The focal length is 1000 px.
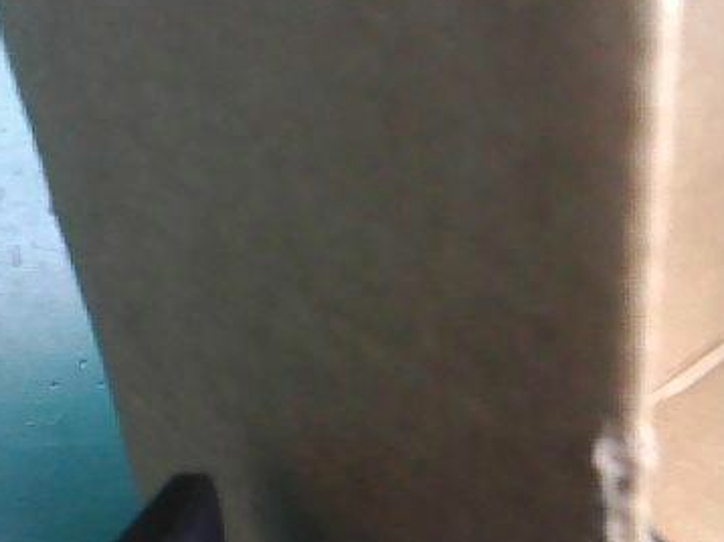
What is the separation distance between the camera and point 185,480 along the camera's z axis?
0.369 feet

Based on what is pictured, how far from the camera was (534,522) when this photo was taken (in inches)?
3.44

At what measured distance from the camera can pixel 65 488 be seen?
35.9cm

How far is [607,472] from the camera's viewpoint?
0.08m
